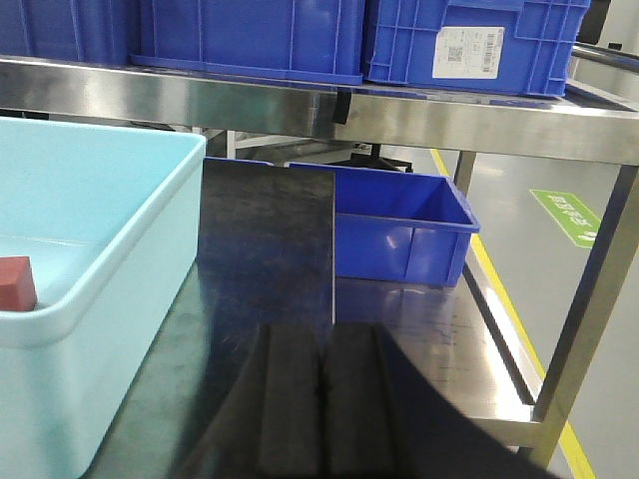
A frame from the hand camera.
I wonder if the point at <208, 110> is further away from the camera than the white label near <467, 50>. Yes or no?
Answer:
no
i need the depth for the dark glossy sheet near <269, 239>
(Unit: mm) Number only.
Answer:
447
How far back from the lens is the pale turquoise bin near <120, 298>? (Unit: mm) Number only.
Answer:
235
